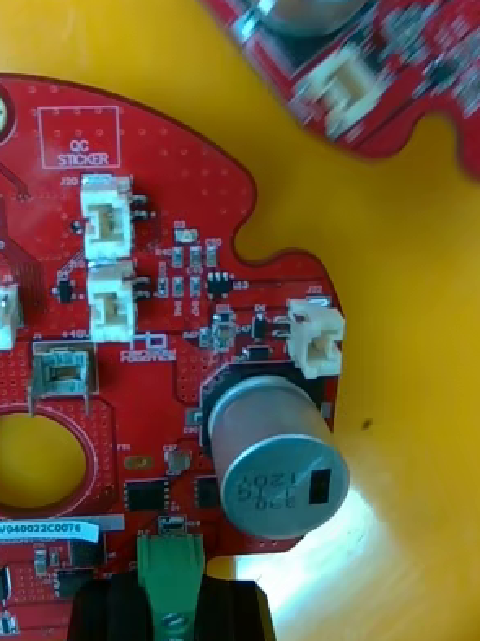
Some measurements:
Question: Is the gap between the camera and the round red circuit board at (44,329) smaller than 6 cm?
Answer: No

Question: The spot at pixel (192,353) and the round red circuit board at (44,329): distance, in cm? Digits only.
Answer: 2

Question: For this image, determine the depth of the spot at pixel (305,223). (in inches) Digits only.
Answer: 4

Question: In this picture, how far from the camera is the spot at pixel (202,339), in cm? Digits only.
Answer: 9

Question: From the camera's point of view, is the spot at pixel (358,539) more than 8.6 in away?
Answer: No

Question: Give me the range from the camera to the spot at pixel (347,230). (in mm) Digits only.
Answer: 99

